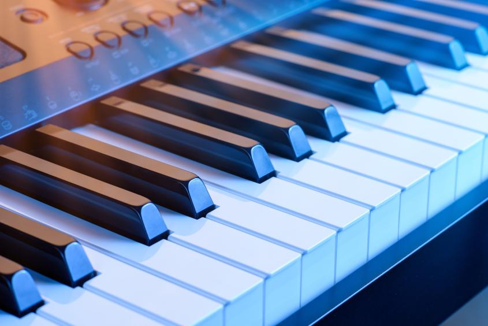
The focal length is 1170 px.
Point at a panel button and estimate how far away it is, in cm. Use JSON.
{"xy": [32, 15], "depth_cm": 47.0}
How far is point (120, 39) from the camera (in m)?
0.484
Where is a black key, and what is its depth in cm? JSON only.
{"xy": [188, 138], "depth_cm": 45.7}
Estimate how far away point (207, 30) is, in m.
0.520
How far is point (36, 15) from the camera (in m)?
0.472
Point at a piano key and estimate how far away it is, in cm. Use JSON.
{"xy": [274, 199], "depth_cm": 42.7}
